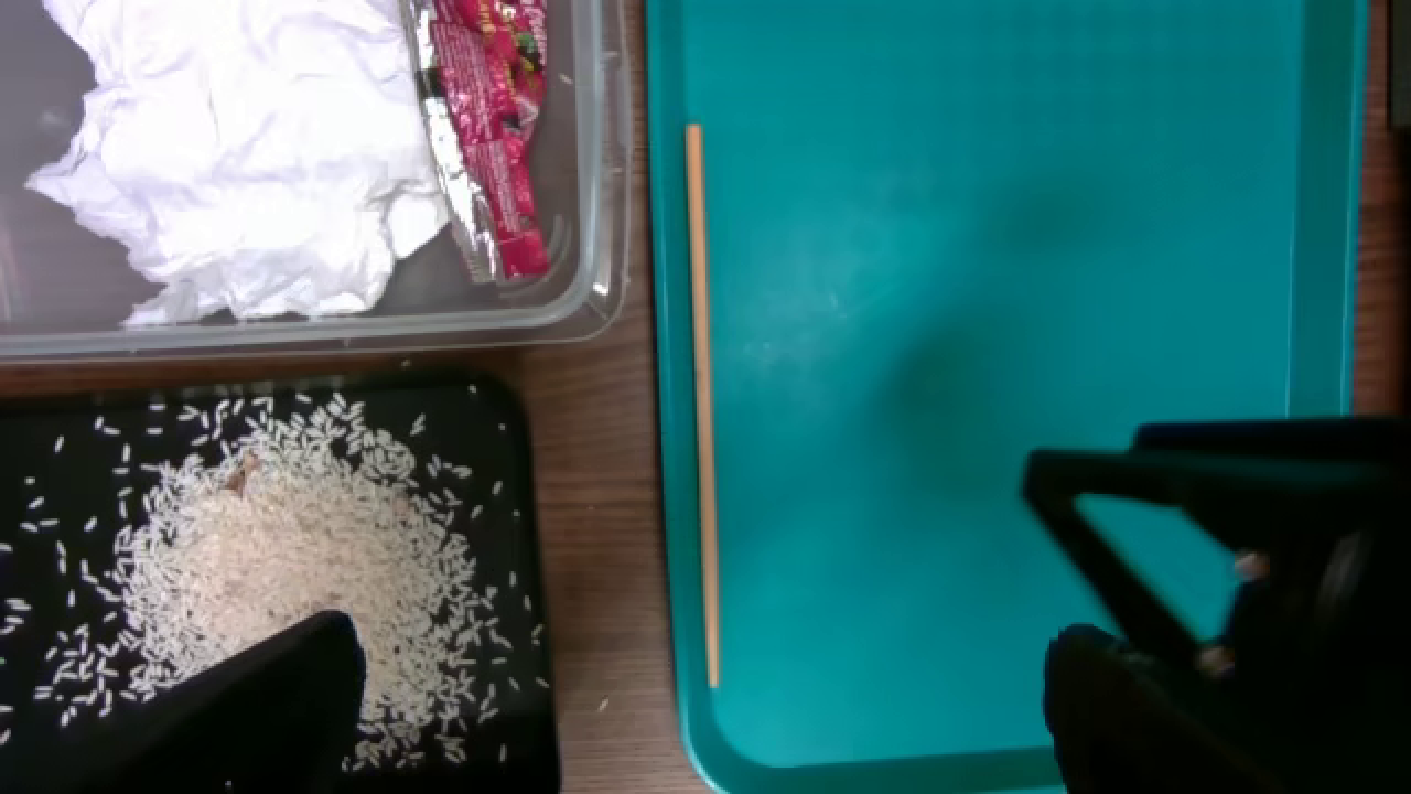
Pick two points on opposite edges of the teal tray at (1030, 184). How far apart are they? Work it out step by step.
Physical size ≈ 30.3 cm
Edge pixels: (662, 397), (1348, 397)
Size in the image = 1348 − 662 = 686 px
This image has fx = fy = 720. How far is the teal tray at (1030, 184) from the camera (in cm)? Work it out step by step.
Depth = focal length × physical size / size in the image = 720 × 30.3 / 686 = 31.8 cm
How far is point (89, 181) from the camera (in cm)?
27.1
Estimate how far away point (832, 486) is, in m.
0.314
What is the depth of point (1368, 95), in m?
0.318
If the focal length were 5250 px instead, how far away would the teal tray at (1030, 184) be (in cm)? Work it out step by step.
Depth = focal length × physical size / size in the image = 5250 × 30.3 / 686 = 231.9 cm
